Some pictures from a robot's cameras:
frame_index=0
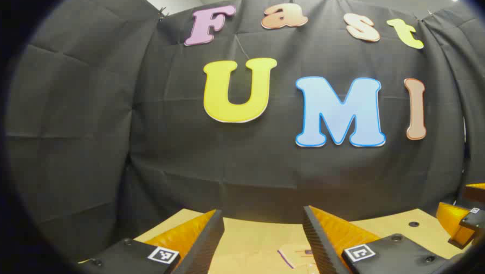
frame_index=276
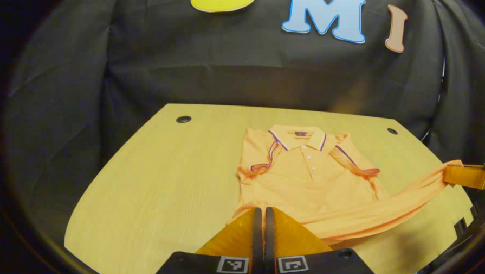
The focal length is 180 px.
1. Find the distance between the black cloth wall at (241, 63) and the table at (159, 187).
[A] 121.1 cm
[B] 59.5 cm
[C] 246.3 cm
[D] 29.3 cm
[B]
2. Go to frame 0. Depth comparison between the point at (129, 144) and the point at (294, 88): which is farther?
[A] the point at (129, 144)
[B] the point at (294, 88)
[A]
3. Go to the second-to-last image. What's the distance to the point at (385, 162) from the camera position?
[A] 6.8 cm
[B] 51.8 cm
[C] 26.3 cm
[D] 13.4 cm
[B]
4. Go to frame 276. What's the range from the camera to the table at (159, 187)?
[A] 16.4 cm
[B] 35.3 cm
[B]
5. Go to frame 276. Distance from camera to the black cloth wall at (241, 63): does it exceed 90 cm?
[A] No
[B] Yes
[A]
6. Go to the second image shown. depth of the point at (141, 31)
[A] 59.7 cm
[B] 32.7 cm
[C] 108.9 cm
[A]
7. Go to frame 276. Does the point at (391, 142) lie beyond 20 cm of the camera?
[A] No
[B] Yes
[B]
